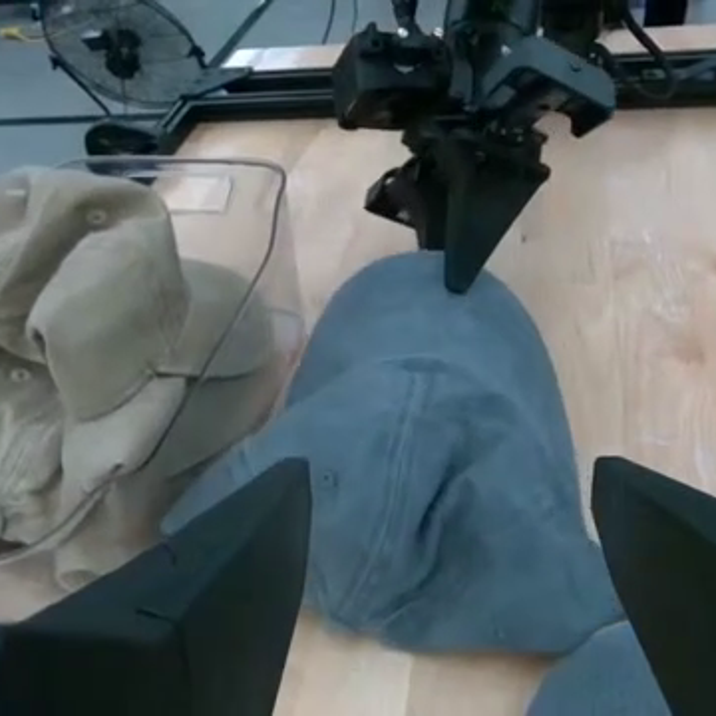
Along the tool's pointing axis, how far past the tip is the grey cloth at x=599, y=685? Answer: 3.8 in
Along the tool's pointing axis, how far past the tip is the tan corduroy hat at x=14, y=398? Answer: 6.6 in
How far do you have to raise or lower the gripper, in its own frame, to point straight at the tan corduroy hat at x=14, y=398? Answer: 2.3 in down
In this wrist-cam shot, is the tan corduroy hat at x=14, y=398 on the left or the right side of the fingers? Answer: Left
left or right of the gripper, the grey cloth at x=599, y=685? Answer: Right
